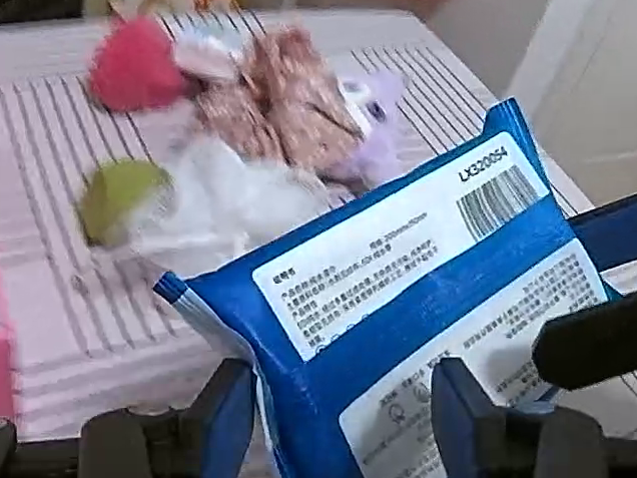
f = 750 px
[request] Would the red plush near [131, 72] turn out narrow enough for fingers spreading to 10 cm?
[A] No
[B] Yes
[reply] [B]
[request] Judging by the photo, is the red plush near [131, 72] more to the left or more to the right than the blue wipes packet near [455, 258]?
[A] right
[B] left
[reply] [B]
[request] To bring the red plush near [131, 72] over to the blue wipes packet near [455, 258], does the robot need to move it down or up in the image?
[A] up
[B] down
[reply] [B]
[request] to bring the red plush near [131, 72] to the blue wipes packet near [455, 258], closer to camera or farther from camera?
[A] closer
[B] farther
[reply] [A]
